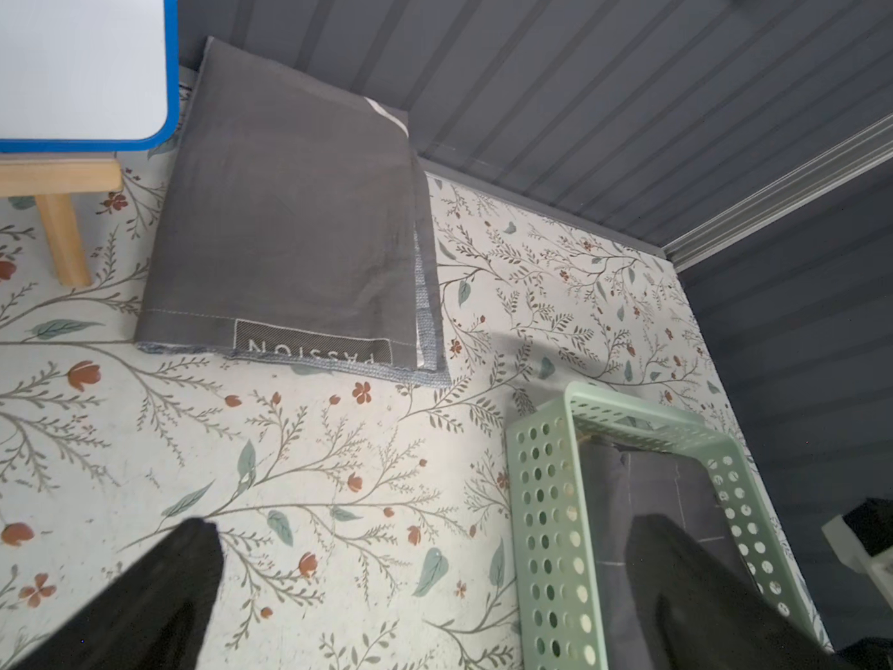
The distance between the lens and the folded grey pillowcase seen at (290, 227) is 32.9 cm.
In this image, the folded grey pillowcase seen at (290, 227) sits on the gripper's left.
